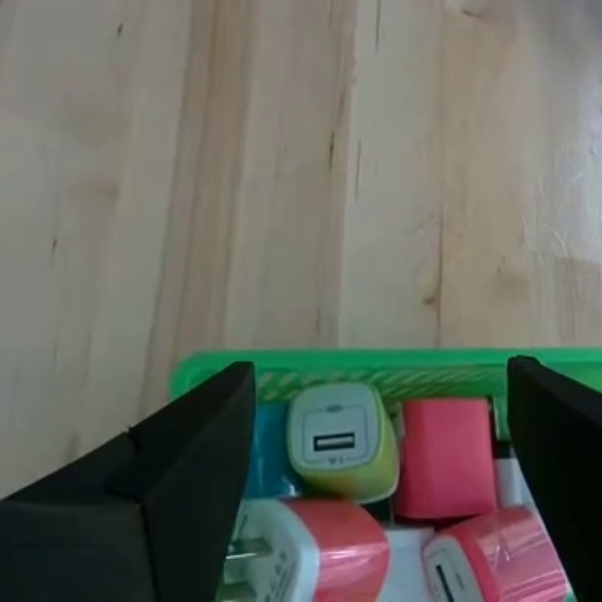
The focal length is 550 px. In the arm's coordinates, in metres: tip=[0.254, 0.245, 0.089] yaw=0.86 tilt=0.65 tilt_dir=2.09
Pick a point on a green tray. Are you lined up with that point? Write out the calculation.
Green tray: at (393, 362)
Going straight down, the gripper lands at: (330, 403)
Gap right in the picture: about 0.019 m
Gap up in the picture: about 0.012 m
Picture right, in the arm's axes = (cos(yaw), sin(yaw)) = (cos(0.86), sin(0.86)) = (0.652, 0.758)
Picture up, in the arm's axes = (-sin(yaw), cos(yaw)) = (-0.758, 0.652)
Move = gap right * picture right + gap up * picture up = 0.019 * (0.652, 0.758) + 0.012 * (-0.758, 0.652) = (0.003, 0.022) m
Target = tip + move = (0.254, 0.245) + (0.003, 0.022) = (0.257, 0.267) m
Length of the move = sqrt(0.003^2 + 0.022^2) = 0.022 m
Lined up (within 0.02 m)? 0.022 >= 0.02, so no
